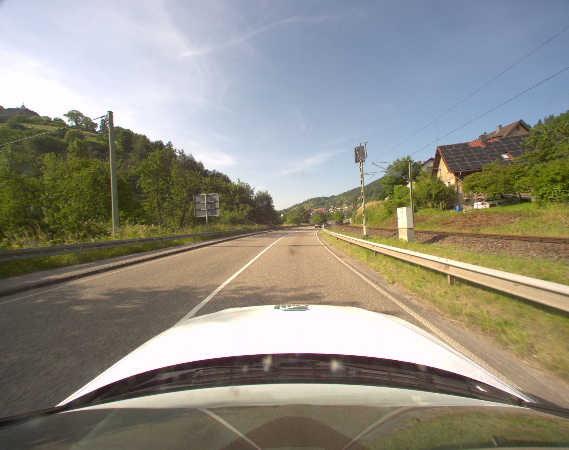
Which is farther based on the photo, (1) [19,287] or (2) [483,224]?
(2) [483,224]

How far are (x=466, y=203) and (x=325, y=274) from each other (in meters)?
30.9

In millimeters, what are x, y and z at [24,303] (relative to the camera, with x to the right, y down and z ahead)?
(-5215, 1547, 4202)

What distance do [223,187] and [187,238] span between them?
61.2 feet

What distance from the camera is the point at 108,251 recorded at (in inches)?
367

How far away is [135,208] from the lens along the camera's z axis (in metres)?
19.2

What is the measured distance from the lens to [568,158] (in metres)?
16.2

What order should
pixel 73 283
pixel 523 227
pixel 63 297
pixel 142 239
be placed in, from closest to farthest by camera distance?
pixel 63 297
pixel 73 283
pixel 142 239
pixel 523 227

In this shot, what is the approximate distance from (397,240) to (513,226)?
9061 mm

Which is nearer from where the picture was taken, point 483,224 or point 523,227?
point 523,227

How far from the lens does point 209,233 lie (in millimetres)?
19251

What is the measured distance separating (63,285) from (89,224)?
1270 cm

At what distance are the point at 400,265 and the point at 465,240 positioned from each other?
4570 mm

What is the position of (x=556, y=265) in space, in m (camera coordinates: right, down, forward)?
(5.75, 0.88, 4.56)

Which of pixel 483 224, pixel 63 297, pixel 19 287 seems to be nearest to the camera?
pixel 63 297

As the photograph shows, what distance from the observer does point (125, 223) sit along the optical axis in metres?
17.9

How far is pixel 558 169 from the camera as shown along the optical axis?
1451 centimetres

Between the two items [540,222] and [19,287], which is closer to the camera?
[19,287]

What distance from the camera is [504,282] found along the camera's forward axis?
123 inches

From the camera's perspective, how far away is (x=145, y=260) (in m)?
8.70

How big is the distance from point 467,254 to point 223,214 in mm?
38424

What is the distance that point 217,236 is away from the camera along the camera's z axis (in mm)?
20549

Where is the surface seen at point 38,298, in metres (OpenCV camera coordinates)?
(-5.20, 1.53, 4.42)
